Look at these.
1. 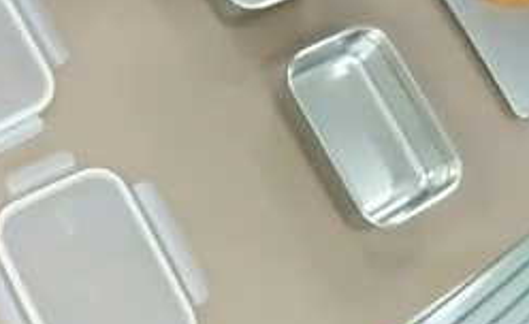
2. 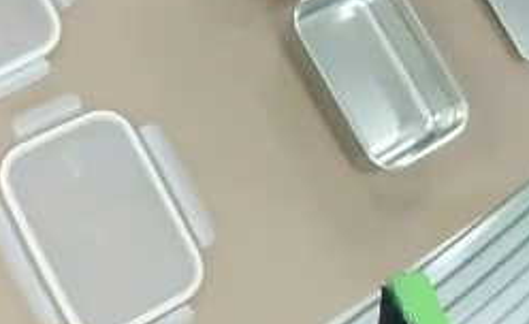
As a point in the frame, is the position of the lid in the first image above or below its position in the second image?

below

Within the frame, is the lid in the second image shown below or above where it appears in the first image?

above

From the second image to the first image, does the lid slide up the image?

no

